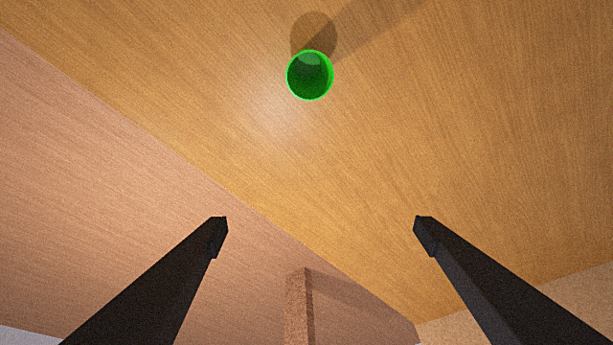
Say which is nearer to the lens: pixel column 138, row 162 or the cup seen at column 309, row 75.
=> The cup seen at column 309, row 75.
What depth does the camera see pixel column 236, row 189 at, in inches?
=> About 22.9 in.
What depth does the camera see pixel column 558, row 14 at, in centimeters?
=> About 39.5 cm.
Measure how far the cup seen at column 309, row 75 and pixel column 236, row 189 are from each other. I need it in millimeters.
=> About 320 mm.
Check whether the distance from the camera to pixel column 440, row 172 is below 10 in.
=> No.
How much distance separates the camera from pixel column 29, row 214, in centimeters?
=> About 173.0 cm.
